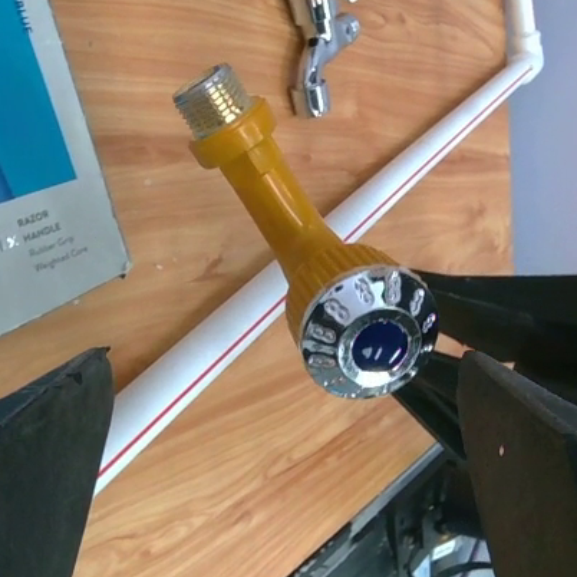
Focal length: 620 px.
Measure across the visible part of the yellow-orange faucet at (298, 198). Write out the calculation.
True span ≈ 10.2 cm
Edges: (227, 65), (398, 387)
Span in the image = √((398 − 227)² + (387 − 65)²) = 365 px
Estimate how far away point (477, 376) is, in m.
0.134
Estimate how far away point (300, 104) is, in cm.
37.3
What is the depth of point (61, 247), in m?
0.221
